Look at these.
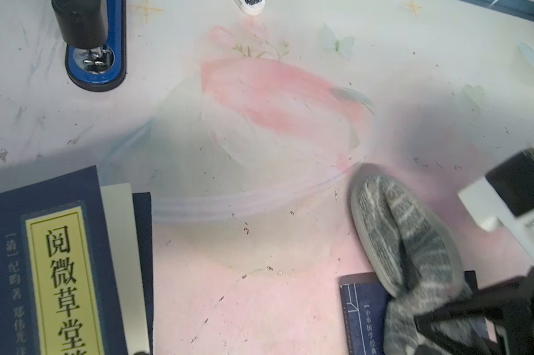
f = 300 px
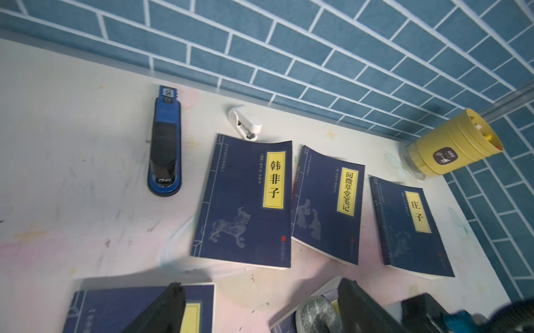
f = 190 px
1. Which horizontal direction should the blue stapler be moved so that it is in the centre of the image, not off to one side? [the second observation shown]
Right
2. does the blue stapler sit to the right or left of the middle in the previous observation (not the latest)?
Left
